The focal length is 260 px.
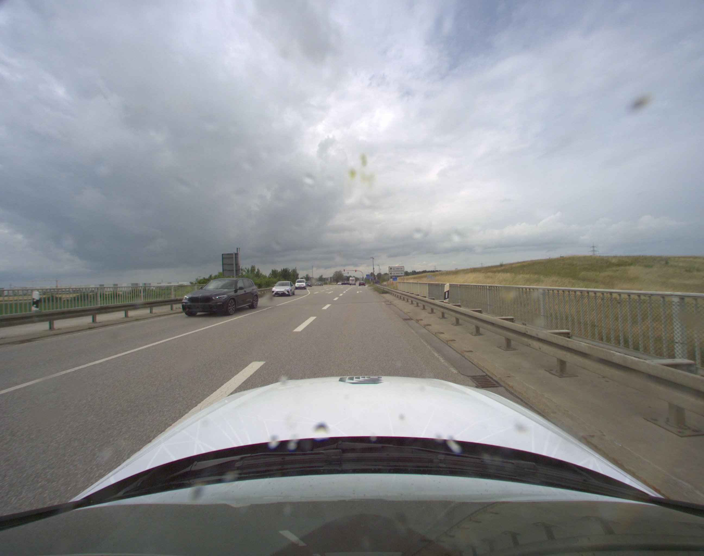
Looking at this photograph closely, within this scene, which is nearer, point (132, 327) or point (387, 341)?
point (387, 341)

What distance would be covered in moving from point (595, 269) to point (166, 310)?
6385 centimetres

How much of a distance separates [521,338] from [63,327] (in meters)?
13.8

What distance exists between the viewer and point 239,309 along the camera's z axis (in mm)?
12829

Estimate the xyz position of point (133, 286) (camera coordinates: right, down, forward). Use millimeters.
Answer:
(-12428, 575, 14654)

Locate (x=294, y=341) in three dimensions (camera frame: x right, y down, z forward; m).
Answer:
(-1.59, 1.62, 6.67)

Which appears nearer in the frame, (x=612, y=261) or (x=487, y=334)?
(x=487, y=334)

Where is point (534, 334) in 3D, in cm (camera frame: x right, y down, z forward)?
(250, 81, 370)

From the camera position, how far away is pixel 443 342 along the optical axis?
615 centimetres

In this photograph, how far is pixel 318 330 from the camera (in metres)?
7.93

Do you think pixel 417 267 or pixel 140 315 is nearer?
pixel 140 315

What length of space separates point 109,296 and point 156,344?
10.1 meters

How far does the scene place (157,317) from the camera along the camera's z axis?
11.6m

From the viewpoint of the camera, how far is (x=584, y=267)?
49.8 metres

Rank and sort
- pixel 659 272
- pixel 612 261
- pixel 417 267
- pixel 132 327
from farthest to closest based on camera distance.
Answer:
1. pixel 612 261
2. pixel 659 272
3. pixel 417 267
4. pixel 132 327

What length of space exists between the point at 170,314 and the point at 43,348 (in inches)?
252

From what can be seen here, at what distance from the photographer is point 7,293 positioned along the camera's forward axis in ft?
31.0

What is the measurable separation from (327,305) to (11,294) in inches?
497

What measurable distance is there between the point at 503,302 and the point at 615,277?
166 feet

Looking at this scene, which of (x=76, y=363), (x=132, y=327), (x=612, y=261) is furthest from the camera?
(x=612, y=261)

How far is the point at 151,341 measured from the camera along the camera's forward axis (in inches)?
272

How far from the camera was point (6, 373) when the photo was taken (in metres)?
4.51

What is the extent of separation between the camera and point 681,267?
46.7m
